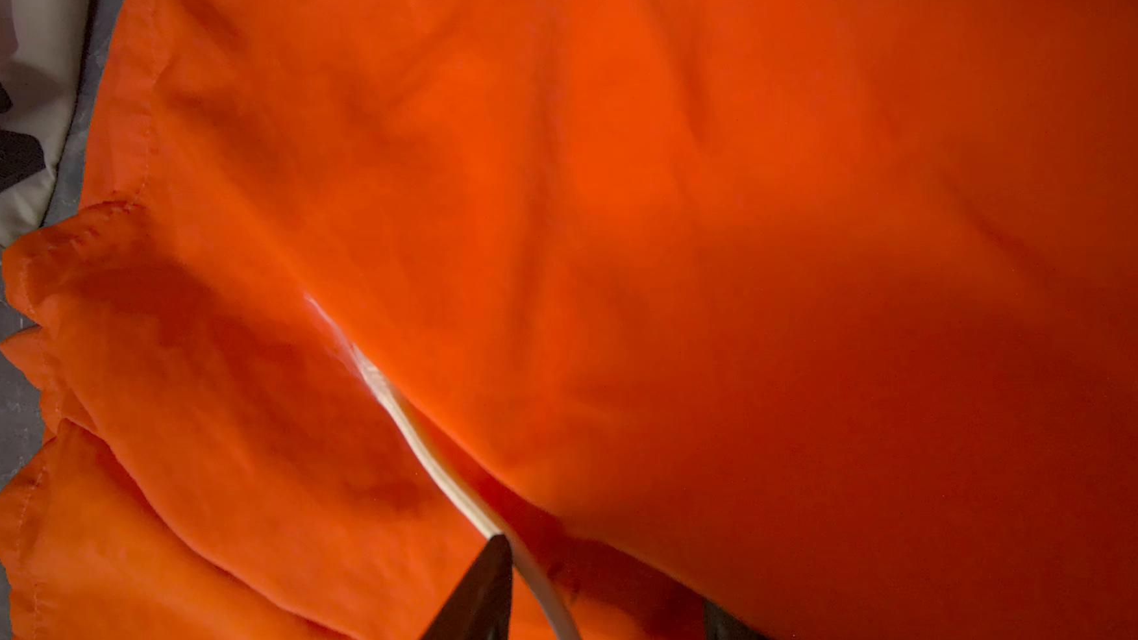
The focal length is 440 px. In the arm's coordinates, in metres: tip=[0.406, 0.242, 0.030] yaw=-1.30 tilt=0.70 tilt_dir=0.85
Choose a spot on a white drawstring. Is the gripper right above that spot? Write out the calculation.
White drawstring: at (424, 448)
Where the gripper would land: (613, 544)
Gap right in the image ≈ -0.052 m
Gap up in the image ≈ 0.019 m
Image right, in the arm's axes = (cos(yaw), sin(yaw)) = (cos(-1.30), sin(-1.30)) = (0.267, -0.964)
Image up, in the arm's axes = (-sin(yaw), cos(yaw)) = (0.964, 0.267)
Move = gap right × image right + gap up × image up = -0.052 × (0.267, -0.964) + 0.019 × (0.964, 0.267) = (0.004, 0.055) m
Goal = tip + move = (0.406, 0.242) + (0.004, 0.055) = (0.410, 0.297) m
Distance to move = √(0.004² + 0.055²) = 0.055 m
Lined up (within 0.02 m)? 0.055 ≥ 0.02, so no
